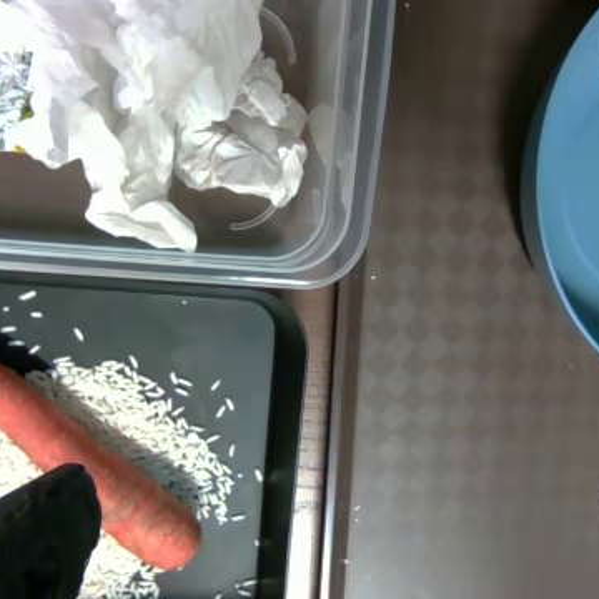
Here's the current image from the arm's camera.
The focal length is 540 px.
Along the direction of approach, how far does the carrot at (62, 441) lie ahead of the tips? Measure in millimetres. 101 millimetres ahead.
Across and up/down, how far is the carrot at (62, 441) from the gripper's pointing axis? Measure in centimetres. Go 11.7 centimetres left and 7.7 centimetres down.
